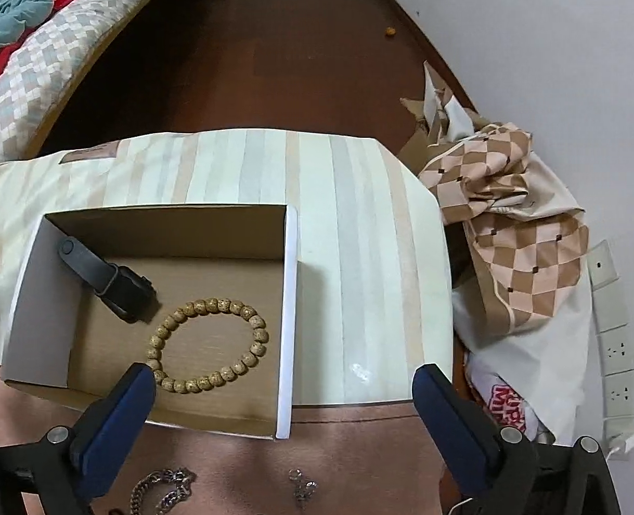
distance from camera to the surface at <127, 336>? Measure in mm. Just the number. -> 198
What's the depth of the surface at <500, 144> in this frame? Measure in mm. Just the number. -> 494
How far is the surface at <233, 44> from where the picture was taken? Measure in mm. Just the number. -> 1102
depth check: the surface at <80, 435> beyond the surface at <331, 499>? -> no
Checking: how far is the surface at <226, 430> from my camera right now? Measure in mm. Just the number. -> 127
